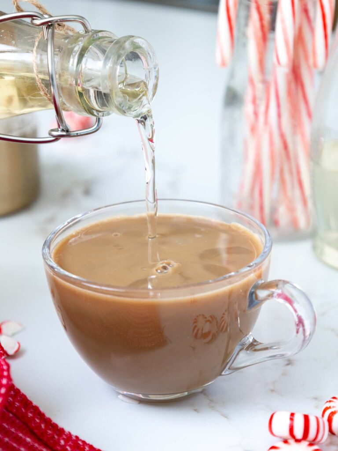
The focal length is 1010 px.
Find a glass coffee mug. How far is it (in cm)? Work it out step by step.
Position in the image: (173, 317)
Edge pixels: (58, 312), (315, 319)
Apparent size = √((315 - 58)² + (319 - 312)²) = 257 px
Real size ≈ 10.3 cm
Depth = focal length · real size / apparent size = 1010 · 10.3 / 257 = 40.5 cm
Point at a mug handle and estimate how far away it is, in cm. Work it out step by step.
Position in the image: (280, 346)
Edge pixels: (224, 375), (301, 290)
Apparent size = √((301 - 224)² + (375 - 290)²) = 115 px
Real size ≈ 4.6 cm
Depth = focal length · real size / apparent size = 1010 · 4.6 / 115 = 40.4 cm
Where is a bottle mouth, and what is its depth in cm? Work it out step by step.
Position in the image: (133, 75)
Edge pixels: (132, 36), (134, 117)
Apparent size = √((134 - 132)² + (117 - 36)²) = 81 px
Real size ≈ 3.5 cm
Depth = focal length · real size / apparent size = 1010 · 3.5 / 81 = 43.6 cm
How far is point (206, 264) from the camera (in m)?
0.426
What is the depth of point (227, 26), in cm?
55.8
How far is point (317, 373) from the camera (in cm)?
45.4
